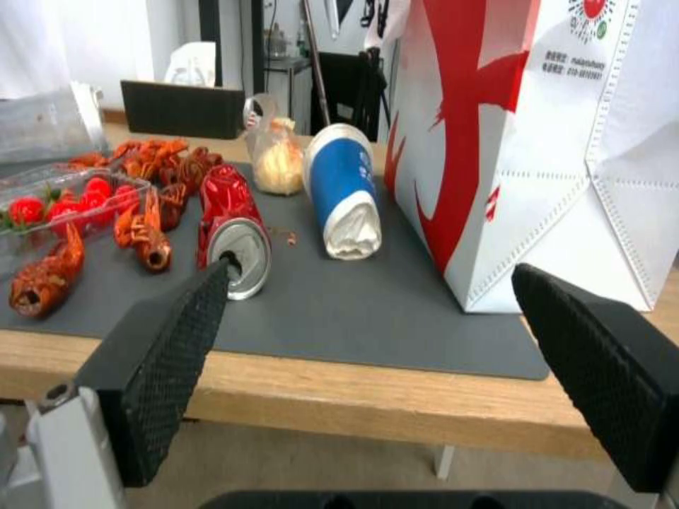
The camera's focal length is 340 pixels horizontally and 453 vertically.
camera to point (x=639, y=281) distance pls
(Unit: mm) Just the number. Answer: 305
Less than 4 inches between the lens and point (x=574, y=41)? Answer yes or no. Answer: No
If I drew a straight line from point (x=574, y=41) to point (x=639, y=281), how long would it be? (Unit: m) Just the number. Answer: 0.177
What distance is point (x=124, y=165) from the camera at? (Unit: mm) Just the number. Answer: 448
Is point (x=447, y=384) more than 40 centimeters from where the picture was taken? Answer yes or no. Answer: No
